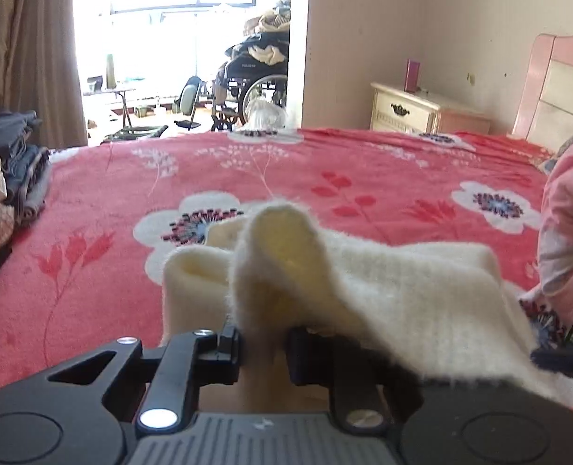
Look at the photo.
Prompt: Tell me if point [182, 16] is beyond 1 metre from the camera. Write 1 for yes and 0 for no.
Response: 1

Prompt: Point to the nightstand, then give the depth in meters. If it isn't there, say "missing".
Response: [414, 113], 1.45 metres

Prompt: how about the wheelchair, is it farther than 5 metres from the camera
Write 1 for yes and 0 for no. If it isn't there, say "missing".
Response: 0

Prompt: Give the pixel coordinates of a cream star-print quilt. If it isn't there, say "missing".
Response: missing

Prompt: Any idea how far the red flowered bedspread @ [353, 169] is from point [278, 86]? Answer in meters. Leave out the unit. If it isn't there, say "missing".
Response: 1.56

